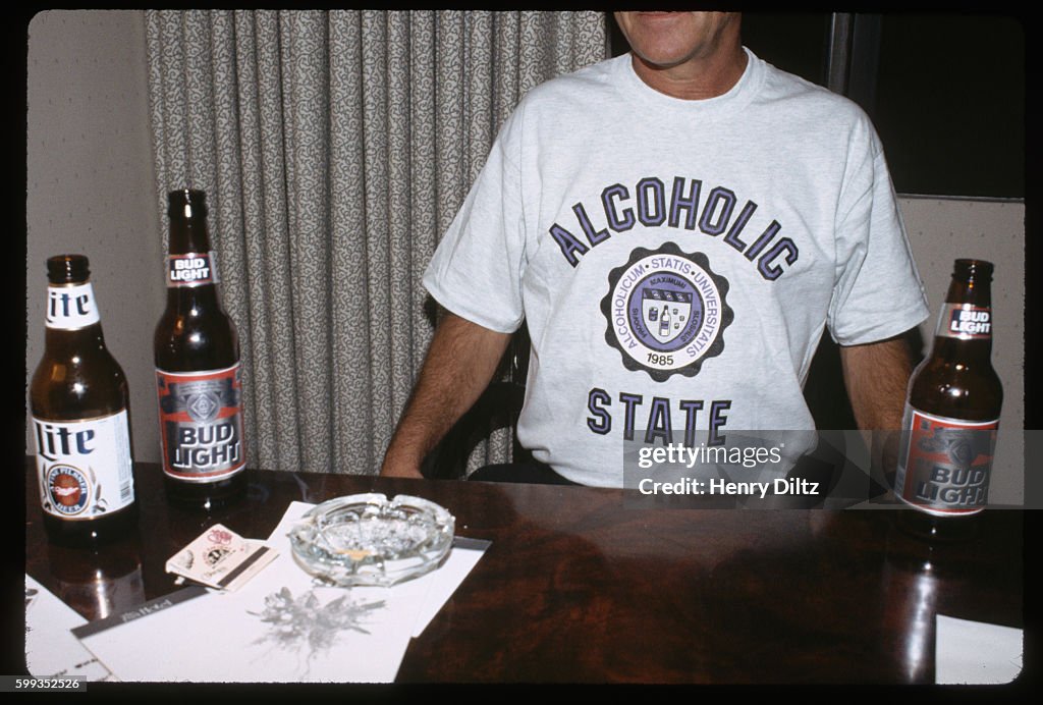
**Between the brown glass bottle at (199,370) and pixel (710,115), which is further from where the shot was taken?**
Ranking pixel (710,115) and the brown glass bottle at (199,370) by depth, the farther comes out as pixel (710,115).

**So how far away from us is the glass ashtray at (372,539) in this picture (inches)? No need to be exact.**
From where the picture was taken, the glass ashtray at (372,539) is about 29in away.

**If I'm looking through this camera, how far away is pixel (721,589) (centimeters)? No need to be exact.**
From the lens, pixel (721,589) is about 73cm away.

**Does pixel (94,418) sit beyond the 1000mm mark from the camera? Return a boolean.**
false

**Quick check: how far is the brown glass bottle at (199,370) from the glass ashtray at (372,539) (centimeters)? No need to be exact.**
Between the brown glass bottle at (199,370) and the glass ashtray at (372,539), the distance is 18cm.

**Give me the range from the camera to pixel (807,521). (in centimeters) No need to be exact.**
From where the picture was taken, pixel (807,521) is about 82cm away.

